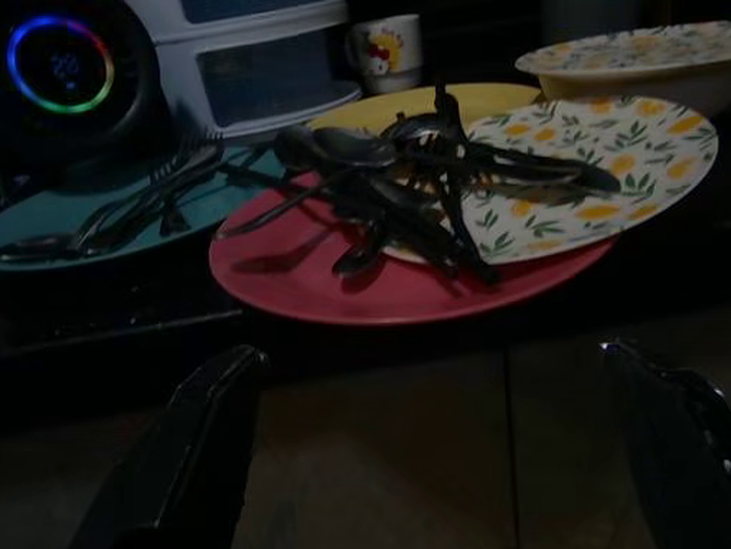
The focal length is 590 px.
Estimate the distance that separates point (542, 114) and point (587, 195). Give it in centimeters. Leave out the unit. 12.6
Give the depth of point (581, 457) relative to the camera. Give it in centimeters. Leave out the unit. 38.9
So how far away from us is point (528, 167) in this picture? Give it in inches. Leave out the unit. 12.2
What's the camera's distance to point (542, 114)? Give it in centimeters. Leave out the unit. 39.4
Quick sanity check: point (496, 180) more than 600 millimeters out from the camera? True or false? False
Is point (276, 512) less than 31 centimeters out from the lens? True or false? False
